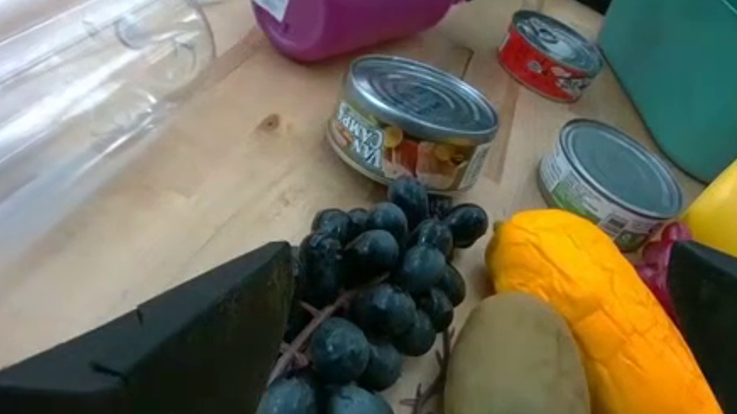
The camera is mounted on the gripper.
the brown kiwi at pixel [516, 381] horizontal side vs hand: Right
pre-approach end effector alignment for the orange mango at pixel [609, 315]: Right 6 centimeters; down 7 centimeters
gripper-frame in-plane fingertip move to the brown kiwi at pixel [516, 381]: Right 2 centimeters; down 7 centimeters
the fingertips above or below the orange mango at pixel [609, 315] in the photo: Above
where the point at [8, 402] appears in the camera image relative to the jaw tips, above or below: Below
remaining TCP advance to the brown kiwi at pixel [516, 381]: 4 centimeters
